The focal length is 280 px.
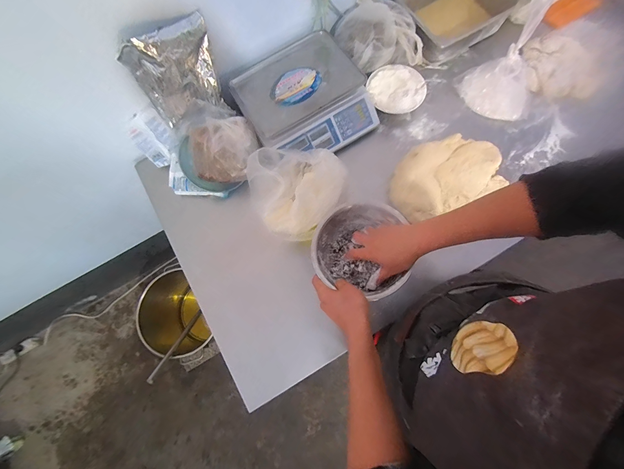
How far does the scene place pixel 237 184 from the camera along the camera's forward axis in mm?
815

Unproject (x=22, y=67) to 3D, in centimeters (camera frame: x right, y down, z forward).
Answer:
(-100.8, -58.2, 96.6)

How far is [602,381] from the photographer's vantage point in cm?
17.9

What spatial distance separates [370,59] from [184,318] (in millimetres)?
1338

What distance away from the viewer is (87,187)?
4.166 ft

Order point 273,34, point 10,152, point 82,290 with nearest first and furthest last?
point 273,34, point 10,152, point 82,290

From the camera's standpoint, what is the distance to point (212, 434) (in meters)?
1.422

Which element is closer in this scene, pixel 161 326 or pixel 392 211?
pixel 392 211

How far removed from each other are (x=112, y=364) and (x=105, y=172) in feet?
3.407

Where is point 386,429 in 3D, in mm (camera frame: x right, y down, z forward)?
(101, 263, 376)

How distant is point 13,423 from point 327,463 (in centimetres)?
169.2

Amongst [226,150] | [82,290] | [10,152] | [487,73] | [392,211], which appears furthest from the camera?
[82,290]

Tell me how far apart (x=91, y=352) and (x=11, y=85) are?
1.331 meters

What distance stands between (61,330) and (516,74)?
2.328 meters

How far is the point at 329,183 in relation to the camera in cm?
66.6

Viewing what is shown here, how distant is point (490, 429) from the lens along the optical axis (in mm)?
244

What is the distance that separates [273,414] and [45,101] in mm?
1674

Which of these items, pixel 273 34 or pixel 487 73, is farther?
pixel 273 34

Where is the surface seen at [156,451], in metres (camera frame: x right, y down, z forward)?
(-0.821, 1.146, 1.475)

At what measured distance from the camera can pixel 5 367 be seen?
1.512 meters

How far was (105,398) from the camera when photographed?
58.73 inches

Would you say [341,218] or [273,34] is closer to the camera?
[341,218]

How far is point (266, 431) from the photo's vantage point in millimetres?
1418
